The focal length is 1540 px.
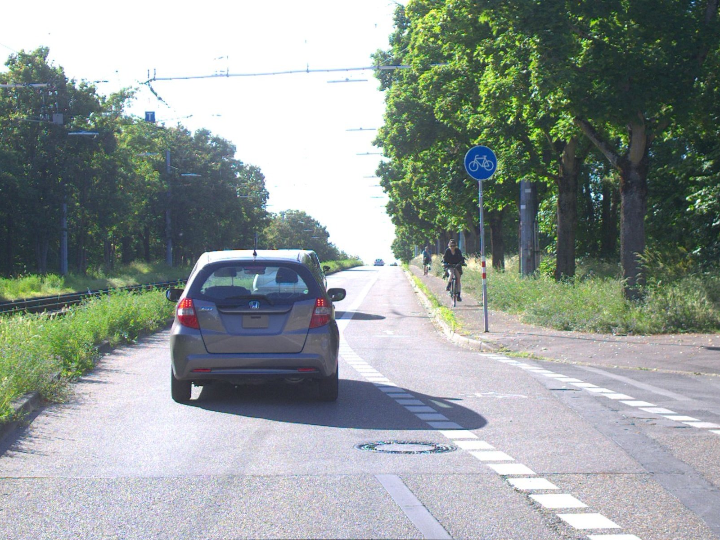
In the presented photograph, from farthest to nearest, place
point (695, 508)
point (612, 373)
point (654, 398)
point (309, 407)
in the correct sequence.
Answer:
point (612, 373) → point (654, 398) → point (309, 407) → point (695, 508)

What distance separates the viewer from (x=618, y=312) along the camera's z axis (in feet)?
85.4

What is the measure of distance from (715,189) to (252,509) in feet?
100

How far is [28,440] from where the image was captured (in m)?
12.1

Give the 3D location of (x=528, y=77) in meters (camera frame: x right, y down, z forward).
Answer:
(2.80, -3.18, 25.75)

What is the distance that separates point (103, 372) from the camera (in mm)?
18601

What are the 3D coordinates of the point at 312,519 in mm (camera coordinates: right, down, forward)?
(-264, 1373, 8551)

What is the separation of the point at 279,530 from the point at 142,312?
18291 millimetres

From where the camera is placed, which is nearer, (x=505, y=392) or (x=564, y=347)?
(x=505, y=392)

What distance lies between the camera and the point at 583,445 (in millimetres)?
11856

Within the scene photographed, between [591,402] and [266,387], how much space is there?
130 inches

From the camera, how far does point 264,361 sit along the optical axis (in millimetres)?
14157

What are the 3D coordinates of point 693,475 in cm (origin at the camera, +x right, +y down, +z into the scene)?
(223, 136, 1033)

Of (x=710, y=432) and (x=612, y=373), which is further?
(x=612, y=373)

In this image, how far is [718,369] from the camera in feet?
65.3

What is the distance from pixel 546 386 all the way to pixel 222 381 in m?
4.30

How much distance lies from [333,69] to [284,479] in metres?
38.8

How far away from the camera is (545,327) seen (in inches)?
1062

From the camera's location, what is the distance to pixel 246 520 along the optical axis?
28.2ft

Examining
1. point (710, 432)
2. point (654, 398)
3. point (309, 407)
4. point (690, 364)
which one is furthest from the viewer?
point (690, 364)

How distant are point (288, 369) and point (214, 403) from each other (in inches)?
44.6

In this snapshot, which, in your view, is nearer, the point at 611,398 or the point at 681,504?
the point at 681,504

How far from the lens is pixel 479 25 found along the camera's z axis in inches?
1130
